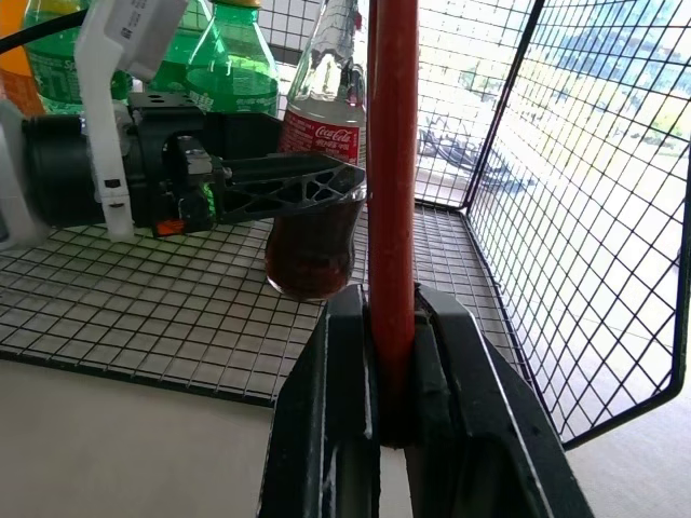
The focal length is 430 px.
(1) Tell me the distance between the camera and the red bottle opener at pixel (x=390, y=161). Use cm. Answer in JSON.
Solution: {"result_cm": 6.5}
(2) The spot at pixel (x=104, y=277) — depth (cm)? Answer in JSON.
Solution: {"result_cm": 23.9}
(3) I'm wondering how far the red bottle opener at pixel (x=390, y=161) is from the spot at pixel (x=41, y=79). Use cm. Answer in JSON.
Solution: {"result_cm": 28.7}
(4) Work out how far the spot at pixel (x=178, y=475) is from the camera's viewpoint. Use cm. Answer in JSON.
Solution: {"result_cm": 15.8}
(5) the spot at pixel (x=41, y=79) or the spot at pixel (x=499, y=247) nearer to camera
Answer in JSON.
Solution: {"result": "spot at pixel (x=41, y=79)"}
